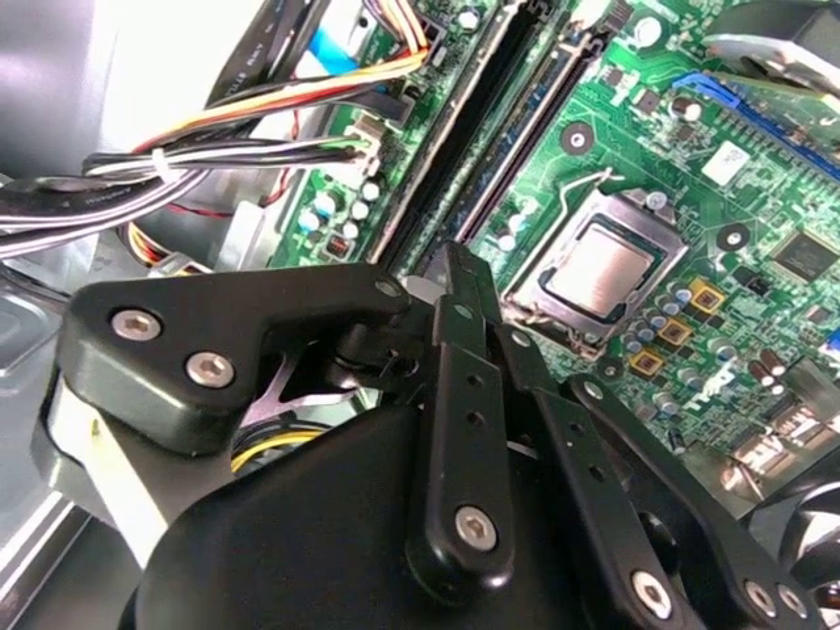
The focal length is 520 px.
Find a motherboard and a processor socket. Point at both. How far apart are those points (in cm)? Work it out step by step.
Motherboard: pixel (639, 183), depth ≈ 19.4 cm
Processor socket: pixel (596, 265), depth ≈ 20.5 cm
Difference in the image plane ≈ 3.2 cm
Depth difference = 20.5 − 19.4 = 1.1 cm
Distance = √(difference in the image plane² + depth difference²) = √(3.2² + 1.1²) = 3.4 cm
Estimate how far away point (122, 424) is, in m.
0.072
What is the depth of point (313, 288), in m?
0.105
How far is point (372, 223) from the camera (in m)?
0.199
